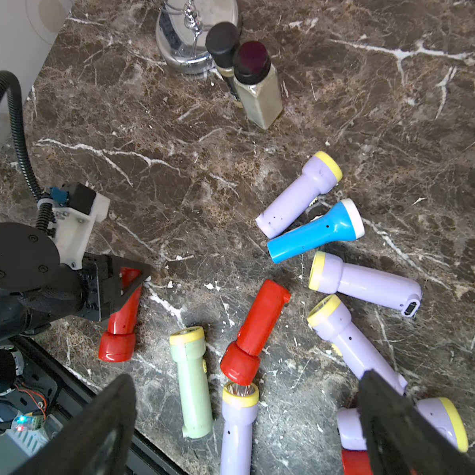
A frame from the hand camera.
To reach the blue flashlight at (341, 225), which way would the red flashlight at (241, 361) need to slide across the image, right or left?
right
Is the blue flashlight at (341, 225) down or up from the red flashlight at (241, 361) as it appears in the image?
up
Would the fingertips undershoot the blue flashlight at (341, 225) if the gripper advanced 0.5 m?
No.
